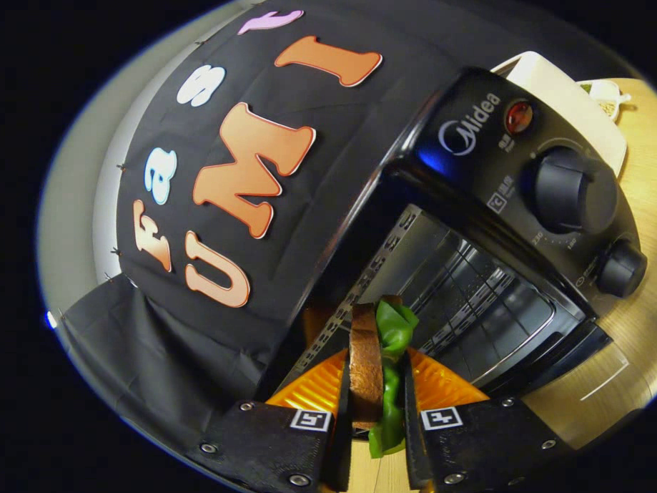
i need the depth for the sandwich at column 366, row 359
The depth is 98 millimetres.
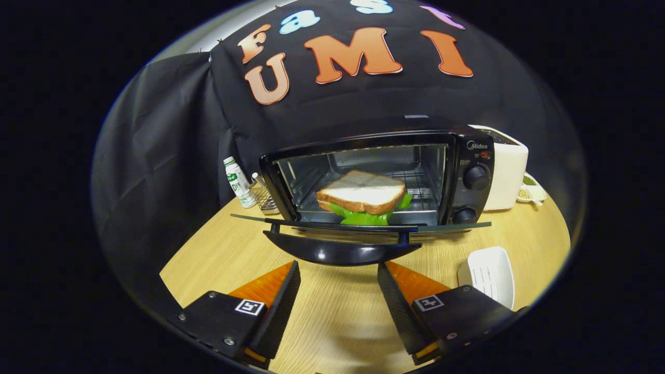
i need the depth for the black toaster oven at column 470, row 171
The depth is 156 millimetres.
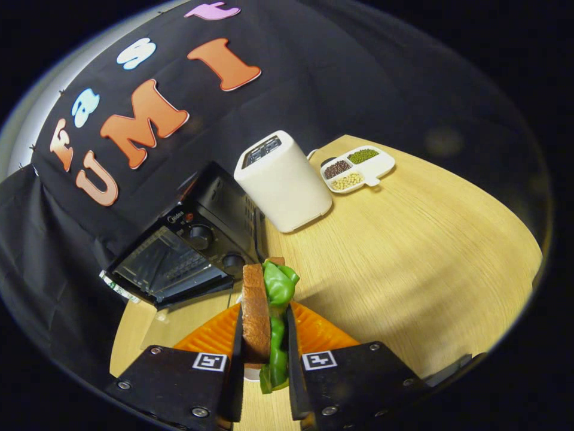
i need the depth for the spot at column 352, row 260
The depth is 268 millimetres.
